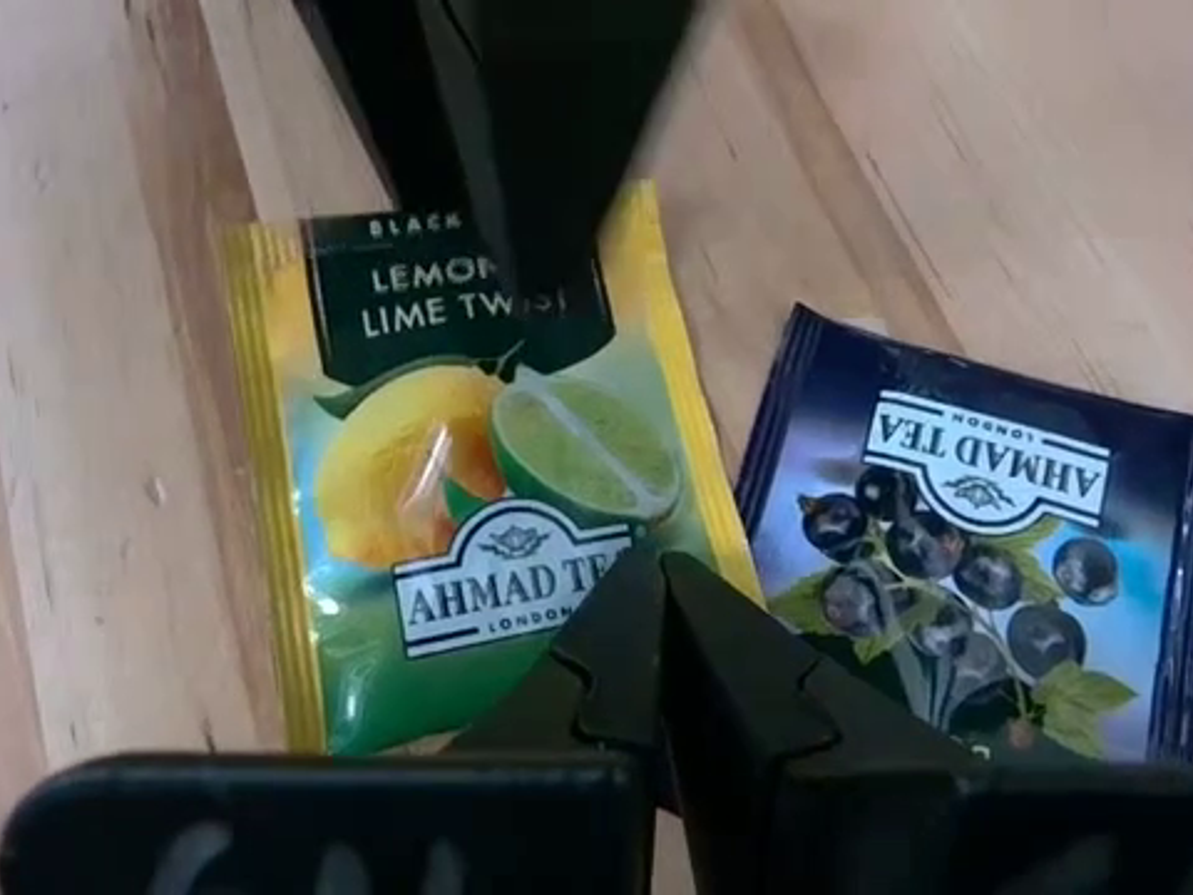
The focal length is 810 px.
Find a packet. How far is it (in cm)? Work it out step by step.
Position in the image: (483, 438)
Endpoints: (260, 496), (714, 435)
Apparent span = √((714 − 260)² + (496 − 435)²) = 458 px
Physical span ≈ 5.8 cm
Distance = focal length × physical span / apparent span = 810 × 5.8 / 458 = 10.3 cm
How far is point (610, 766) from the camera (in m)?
0.035
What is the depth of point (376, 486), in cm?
10.1
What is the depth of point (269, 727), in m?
0.093
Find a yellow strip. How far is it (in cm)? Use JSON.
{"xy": [262, 252], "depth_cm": 10.8}
